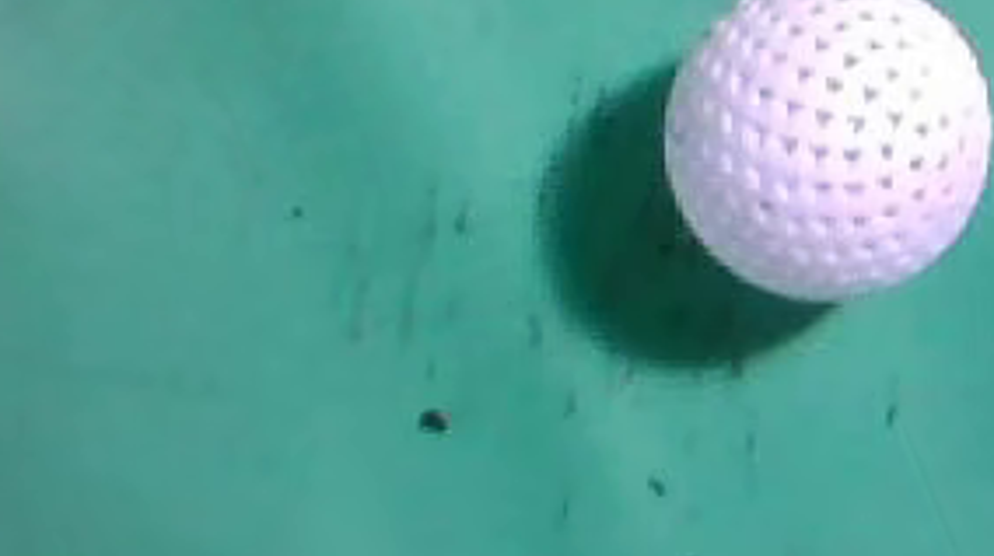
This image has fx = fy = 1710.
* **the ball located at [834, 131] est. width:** 0.041 metres
